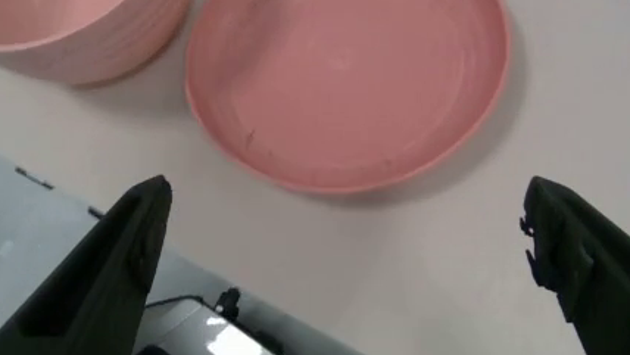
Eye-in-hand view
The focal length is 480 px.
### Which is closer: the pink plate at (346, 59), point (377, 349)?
point (377, 349)

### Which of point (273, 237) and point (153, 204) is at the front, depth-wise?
point (153, 204)

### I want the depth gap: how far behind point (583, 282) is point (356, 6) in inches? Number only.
7.5

